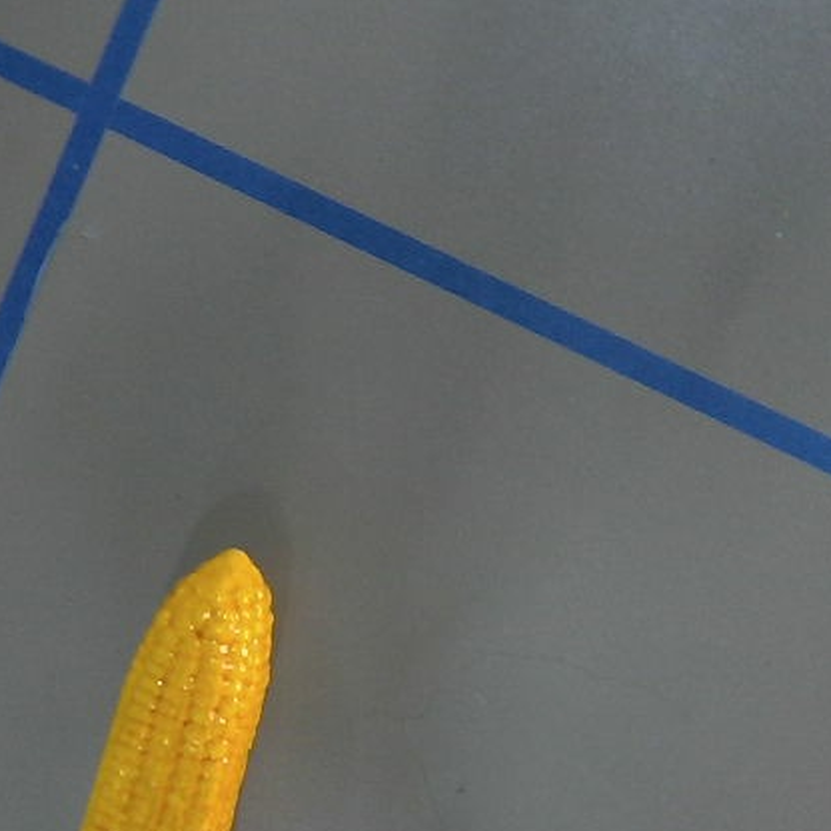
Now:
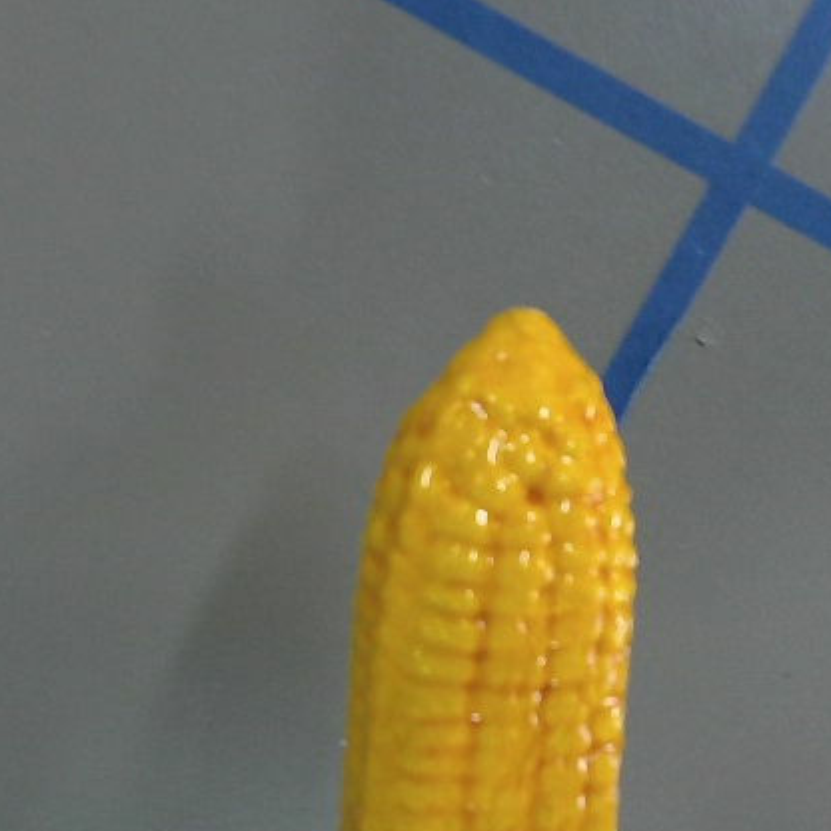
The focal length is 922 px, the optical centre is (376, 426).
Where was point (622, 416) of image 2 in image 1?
[31, 301]
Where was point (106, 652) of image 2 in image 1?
out of view
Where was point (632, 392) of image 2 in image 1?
[36, 281]
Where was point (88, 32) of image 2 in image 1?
out of view
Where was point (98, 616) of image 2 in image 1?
out of view
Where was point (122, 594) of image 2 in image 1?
out of view
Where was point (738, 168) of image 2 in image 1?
[96, 100]
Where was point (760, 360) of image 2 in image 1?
[130, 250]
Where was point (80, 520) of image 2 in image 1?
out of view
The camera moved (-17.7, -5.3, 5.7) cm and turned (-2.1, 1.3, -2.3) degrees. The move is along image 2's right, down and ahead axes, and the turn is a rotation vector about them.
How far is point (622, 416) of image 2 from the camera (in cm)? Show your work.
In image 1: (31, 301)
Lens distortion: small
Corrected for the turn = (31, 301) rotated by (2.1, -1.3, 2.3) degrees = (11, 251)
Parallax in x = 11 - 622 = -611 px
Pixels from centre = 11 - 376 = -365 px
Depth = (focal length * move right - pixels from centre * move ahead) / parallax = (922 * (-17.7) - (-365) * 5.7) / (-611) = (-16319.4 - (-2080.5)) / (-611) = -14238.9 / (-611) = 23.3 cm
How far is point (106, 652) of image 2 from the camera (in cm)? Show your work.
In image 1: out of view, so can't triangulate
Depth by eye: about 24.9 cm
